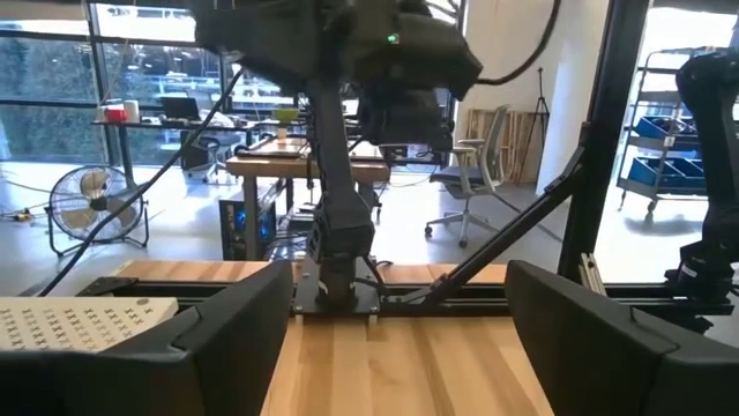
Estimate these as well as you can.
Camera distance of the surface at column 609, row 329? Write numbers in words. Seven centimetres
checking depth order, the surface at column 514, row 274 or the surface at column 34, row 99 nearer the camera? The surface at column 514, row 274
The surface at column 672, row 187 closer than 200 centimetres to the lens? Nope
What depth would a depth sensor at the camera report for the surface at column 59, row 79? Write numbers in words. Three hundred eighty-nine centimetres
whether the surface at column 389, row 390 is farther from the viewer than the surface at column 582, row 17 Nope
